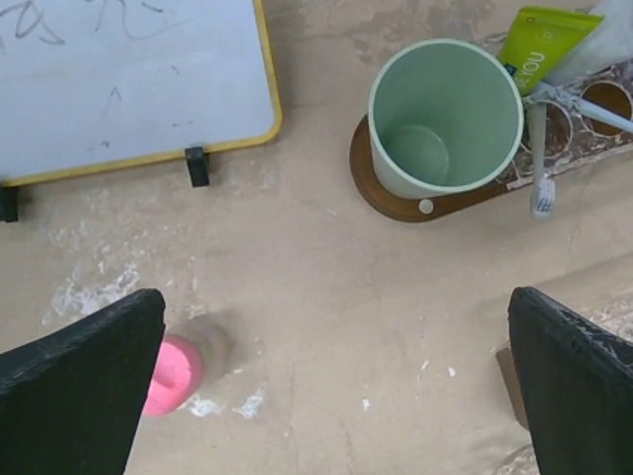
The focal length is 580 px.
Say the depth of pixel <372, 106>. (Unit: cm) Looks like 31.3 centimeters.
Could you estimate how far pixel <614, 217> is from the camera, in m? The depth is 0.462 meters.
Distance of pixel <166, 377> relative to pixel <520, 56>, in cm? 27.6 centimeters
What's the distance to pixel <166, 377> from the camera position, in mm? 332 millimeters or so.
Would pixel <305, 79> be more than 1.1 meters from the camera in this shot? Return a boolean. false
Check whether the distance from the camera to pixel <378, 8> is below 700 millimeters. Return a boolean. true
